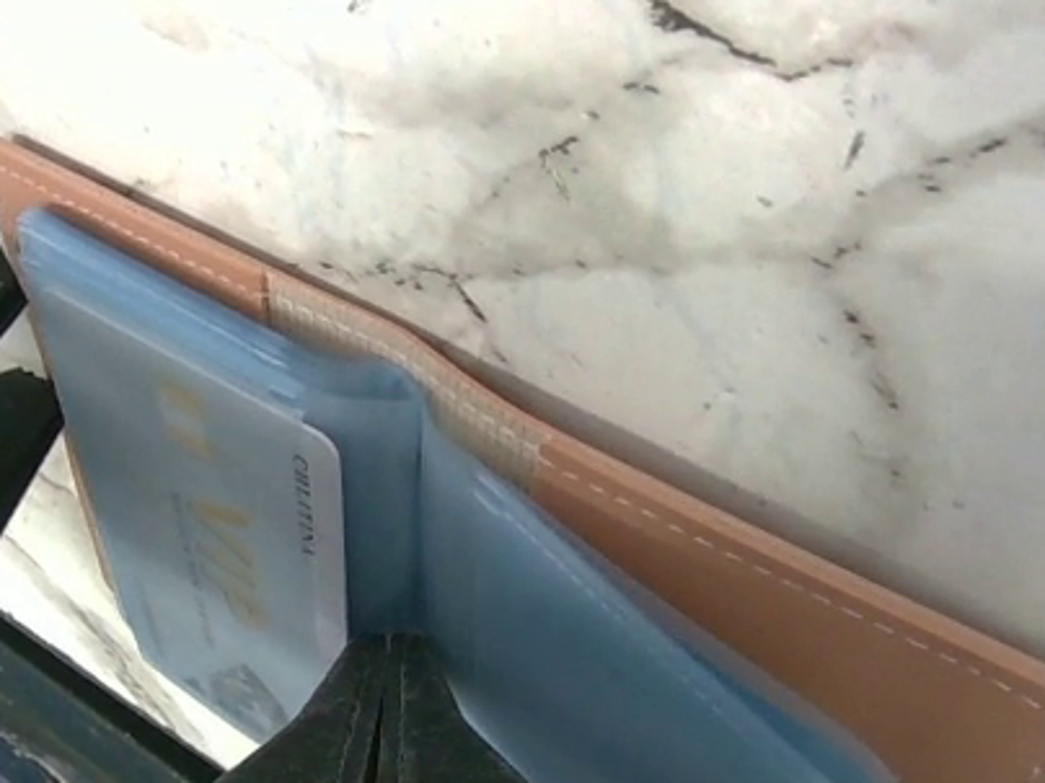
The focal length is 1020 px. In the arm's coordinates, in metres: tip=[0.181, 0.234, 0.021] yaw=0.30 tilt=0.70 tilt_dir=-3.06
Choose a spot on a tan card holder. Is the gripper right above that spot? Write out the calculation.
Tan card holder: at (986, 735)
Spot straight below the gripper: (430, 621)
Error right in the image ≈ 0.072 m
Error up in the image ≈ 0.035 m (as if seen from straight overhead; perspective puts the point's pixel below the landing spot)
Image right, in the arm's axes = (cos(yaw), sin(yaw)) = (cos(0.30), sin(0.30)) = (0.955, 0.296)
Image up, in the arm's axes = (-sin(yaw), cos(yaw)) = (-0.296, 0.955)
Move = error right × image right + error up × image up = 0.072 × (0.955, 0.296) + 0.035 × (-0.296, 0.955) = (0.058, 0.055) m
Target = tip + move = (0.181, 0.234) + (0.058, 0.055) = (0.239, 0.289) m
Distance to move = √(0.058² + 0.055²) = 0.080 m
Lined up (within 0.02 m)? 0.080 ≥ 0.02, so no
